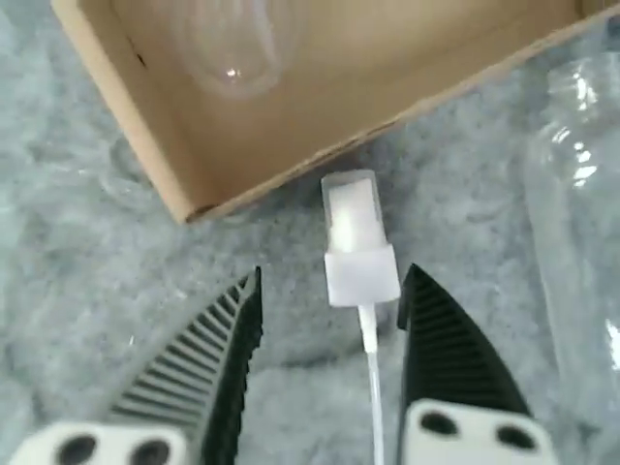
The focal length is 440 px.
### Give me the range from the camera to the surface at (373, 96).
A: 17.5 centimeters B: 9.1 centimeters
A

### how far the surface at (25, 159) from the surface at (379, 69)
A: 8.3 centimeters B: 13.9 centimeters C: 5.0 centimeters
B

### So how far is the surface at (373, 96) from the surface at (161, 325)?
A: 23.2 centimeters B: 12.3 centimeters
B

